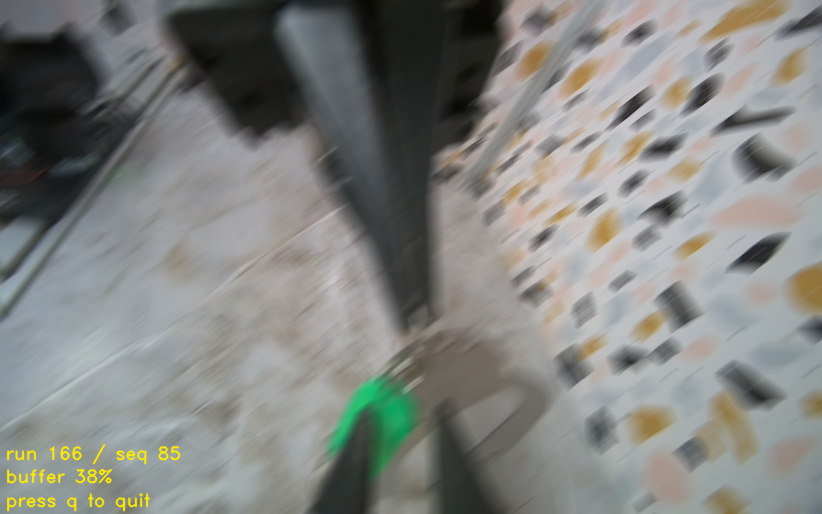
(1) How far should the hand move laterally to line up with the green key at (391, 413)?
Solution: left 0.3 cm
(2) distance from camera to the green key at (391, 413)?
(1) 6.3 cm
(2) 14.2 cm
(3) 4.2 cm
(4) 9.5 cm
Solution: (4) 9.5 cm
